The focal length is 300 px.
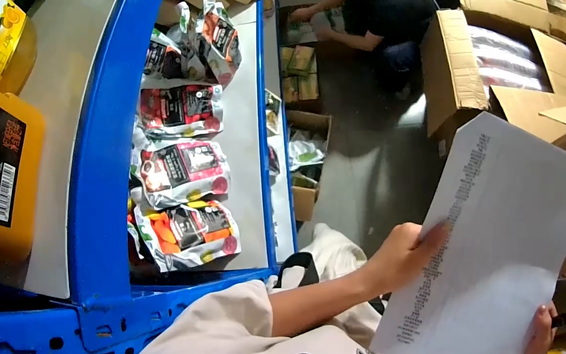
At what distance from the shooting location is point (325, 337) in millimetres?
276

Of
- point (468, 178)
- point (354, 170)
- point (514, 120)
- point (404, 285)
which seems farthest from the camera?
point (354, 170)

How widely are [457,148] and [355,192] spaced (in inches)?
43.09

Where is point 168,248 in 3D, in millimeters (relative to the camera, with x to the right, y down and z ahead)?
(-213, 130, 515)

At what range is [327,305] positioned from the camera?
0.307 metres

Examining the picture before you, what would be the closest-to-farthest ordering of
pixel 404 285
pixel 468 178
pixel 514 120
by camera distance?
pixel 468 178 → pixel 404 285 → pixel 514 120

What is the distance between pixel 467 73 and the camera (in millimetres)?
755

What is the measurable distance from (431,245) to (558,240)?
17.2 cm

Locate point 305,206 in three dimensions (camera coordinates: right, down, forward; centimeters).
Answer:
(8.8, 11.7, 118.2)

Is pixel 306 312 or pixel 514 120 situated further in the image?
pixel 514 120

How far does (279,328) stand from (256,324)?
0.093ft

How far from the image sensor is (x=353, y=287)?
0.299 meters

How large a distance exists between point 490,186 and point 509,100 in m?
0.600

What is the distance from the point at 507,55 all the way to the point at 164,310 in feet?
4.114

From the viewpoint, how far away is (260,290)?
0.328m

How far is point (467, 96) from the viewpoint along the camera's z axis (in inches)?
29.21

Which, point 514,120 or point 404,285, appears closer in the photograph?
point 404,285

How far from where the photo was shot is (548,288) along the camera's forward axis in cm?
23.3

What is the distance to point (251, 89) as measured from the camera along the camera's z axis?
0.745 m

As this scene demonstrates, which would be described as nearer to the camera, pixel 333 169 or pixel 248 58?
pixel 248 58

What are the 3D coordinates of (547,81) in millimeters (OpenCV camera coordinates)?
(1008, -377, 775)

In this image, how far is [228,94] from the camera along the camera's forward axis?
0.752 m

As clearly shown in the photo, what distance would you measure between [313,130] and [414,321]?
112.1 centimetres
